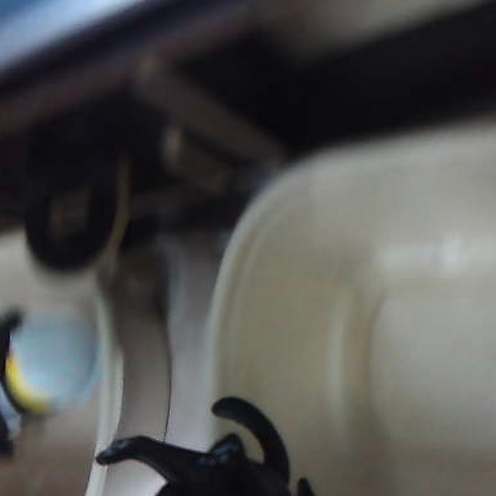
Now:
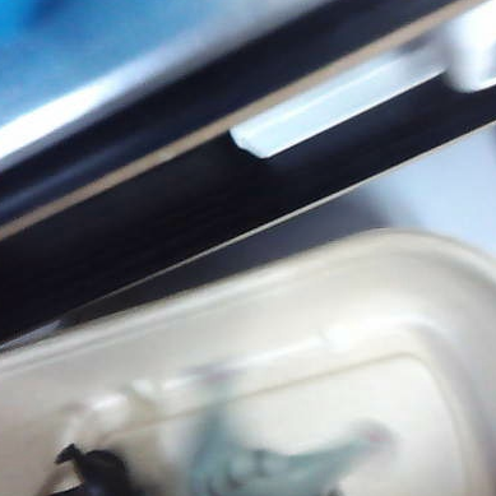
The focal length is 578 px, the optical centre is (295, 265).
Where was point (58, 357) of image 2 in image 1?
[391, 180]
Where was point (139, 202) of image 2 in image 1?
out of view
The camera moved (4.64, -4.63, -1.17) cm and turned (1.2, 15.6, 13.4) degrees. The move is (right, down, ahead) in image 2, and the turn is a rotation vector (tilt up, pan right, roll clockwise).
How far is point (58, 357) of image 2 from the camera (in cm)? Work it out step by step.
Same point in image 1: (391, 180)
Lens distortion: small
Corrected for the turn = (391, 180) rotated by (-1.2, -15.6, -13.4) degrees = (213, 191)
Parallax in y = 191 - 357 = -166 px
Pixels from centre = 191 - 265 = -74 px
Depth = (focal length * move down - pixels from centre * move ahead) / parallax = (578 * (-4.63) - (-74) * (-1.17)) / (-166) = (-2676.14 - 86.58) / (-166) = -2762.72 / (-166) = 16.6 cm
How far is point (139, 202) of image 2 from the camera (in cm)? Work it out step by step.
Same point in image 1: out of view, so can't triangulate
Depth ≈ 17.0 cm
